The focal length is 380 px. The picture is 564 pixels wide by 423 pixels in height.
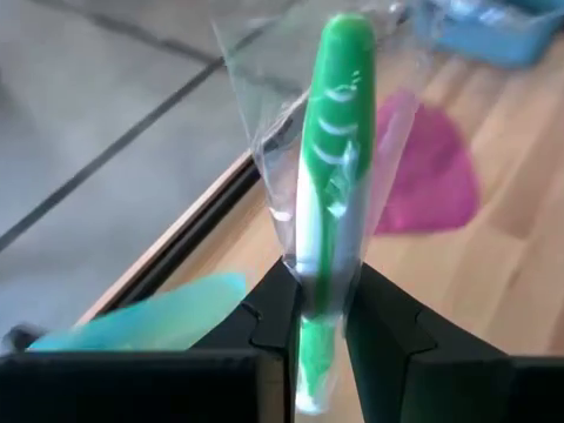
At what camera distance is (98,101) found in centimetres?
218.4

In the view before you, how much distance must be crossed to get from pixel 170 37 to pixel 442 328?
283.6 cm

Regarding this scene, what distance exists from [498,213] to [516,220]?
0.056ft

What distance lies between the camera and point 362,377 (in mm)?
83

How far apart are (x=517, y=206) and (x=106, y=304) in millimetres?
418

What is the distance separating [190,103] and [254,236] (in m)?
1.80

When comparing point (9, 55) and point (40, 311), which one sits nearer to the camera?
point (40, 311)

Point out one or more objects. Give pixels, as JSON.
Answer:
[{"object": "clear shiny wrapper", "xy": [331, 176]}]

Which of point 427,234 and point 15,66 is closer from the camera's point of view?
point 427,234

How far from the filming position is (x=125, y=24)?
107.91 inches

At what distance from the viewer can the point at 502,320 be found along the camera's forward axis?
1.044ft

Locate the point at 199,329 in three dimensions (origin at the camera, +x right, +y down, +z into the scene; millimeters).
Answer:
(-75, 107, 344)

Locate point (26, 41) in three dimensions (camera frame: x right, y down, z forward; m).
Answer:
(-1.861, -1.236, 2.766)

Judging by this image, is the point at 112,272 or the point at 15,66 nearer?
the point at 112,272

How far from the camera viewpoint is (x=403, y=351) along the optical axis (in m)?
0.06

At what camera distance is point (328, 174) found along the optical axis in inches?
3.09

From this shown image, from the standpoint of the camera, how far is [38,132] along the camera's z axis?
206.5cm

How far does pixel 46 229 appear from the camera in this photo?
1611 millimetres
